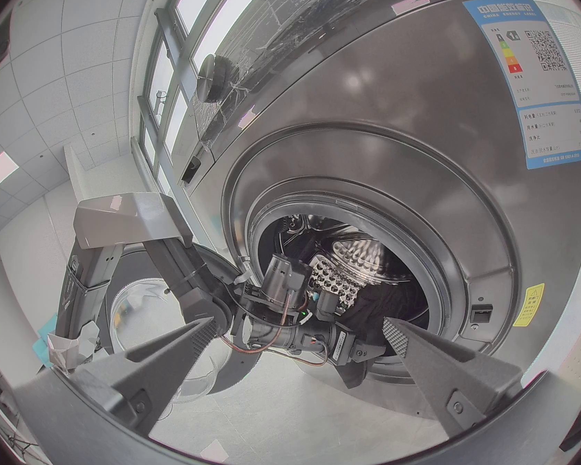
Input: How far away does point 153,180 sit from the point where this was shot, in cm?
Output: roughly 278.7 centimetres
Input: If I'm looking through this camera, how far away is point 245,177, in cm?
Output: roughly 23.1 centimetres
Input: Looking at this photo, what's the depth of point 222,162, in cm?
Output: roughly 23.6 centimetres
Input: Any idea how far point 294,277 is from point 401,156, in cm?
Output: roughly 17.0 centimetres
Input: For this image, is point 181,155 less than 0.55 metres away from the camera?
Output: yes
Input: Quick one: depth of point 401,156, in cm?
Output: roughly 10.8 centimetres
